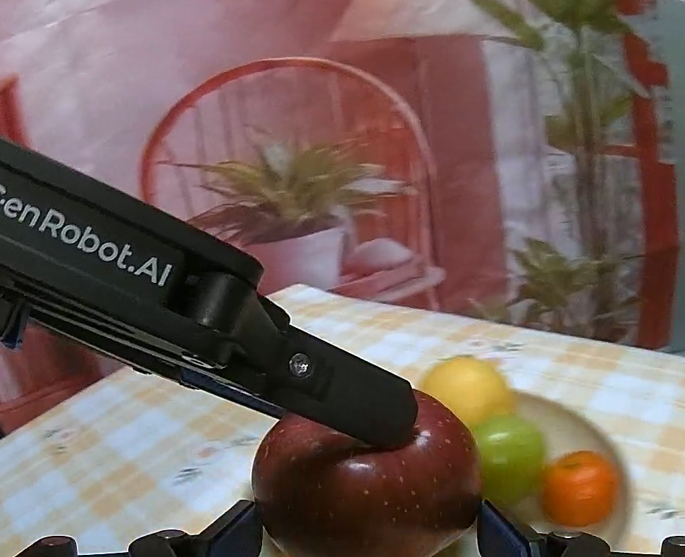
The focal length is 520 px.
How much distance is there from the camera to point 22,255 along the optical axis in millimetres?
67

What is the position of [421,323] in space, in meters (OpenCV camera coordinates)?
(0.077, 0.043, 0.513)

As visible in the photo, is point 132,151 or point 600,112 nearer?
point 132,151

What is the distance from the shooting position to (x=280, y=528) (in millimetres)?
122

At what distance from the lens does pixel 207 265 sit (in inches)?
3.26

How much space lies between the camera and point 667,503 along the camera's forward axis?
0.713ft

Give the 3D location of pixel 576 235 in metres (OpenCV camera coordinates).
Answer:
(0.390, -0.086, 0.830)

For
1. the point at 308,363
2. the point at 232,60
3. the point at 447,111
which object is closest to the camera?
the point at 308,363

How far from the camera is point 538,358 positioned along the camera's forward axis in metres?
0.399

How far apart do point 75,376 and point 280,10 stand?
1.943 feet

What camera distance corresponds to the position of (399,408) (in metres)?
0.117

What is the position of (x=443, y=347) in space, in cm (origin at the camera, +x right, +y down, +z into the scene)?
(8.8, 5.9, 44.9)

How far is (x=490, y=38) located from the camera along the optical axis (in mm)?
723

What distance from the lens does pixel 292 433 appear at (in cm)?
12.9

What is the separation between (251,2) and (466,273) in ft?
1.705

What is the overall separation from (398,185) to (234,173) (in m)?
0.232

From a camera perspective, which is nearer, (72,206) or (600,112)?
(72,206)

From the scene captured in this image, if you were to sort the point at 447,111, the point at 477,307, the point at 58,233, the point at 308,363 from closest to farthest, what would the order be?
1. the point at 58,233
2. the point at 308,363
3. the point at 447,111
4. the point at 477,307

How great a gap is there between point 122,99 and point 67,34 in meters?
0.135

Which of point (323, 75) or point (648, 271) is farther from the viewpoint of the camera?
point (648, 271)

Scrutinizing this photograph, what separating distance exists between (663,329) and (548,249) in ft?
1.132

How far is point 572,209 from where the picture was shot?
819 mm

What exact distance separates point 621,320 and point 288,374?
0.939m
